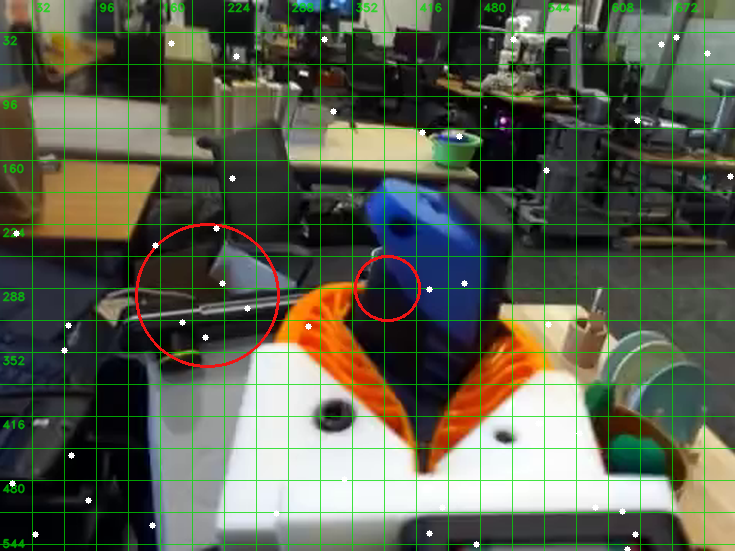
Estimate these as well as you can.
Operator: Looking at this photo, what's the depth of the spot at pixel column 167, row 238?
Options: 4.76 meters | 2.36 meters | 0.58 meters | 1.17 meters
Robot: 2.36 meters
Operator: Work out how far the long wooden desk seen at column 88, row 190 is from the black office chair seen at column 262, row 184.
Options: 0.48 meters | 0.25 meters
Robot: 0.48 meters
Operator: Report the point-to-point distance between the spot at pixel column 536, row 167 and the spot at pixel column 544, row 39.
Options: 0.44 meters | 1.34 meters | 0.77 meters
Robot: 1.34 meters
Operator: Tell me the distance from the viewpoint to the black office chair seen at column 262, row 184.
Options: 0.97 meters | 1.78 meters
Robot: 1.78 meters
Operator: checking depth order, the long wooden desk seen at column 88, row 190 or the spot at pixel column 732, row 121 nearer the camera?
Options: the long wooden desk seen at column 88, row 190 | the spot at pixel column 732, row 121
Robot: the long wooden desk seen at column 88, row 190
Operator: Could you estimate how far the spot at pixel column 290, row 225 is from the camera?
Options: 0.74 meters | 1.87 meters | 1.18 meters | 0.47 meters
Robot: 1.87 meters
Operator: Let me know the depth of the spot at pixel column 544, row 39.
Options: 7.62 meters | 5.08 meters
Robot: 5.08 meters
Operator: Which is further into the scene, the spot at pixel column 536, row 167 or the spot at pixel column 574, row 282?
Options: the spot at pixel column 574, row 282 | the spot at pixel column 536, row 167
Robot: the spot at pixel column 536, row 167
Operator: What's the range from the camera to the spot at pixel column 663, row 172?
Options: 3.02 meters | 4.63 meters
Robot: 4.63 meters
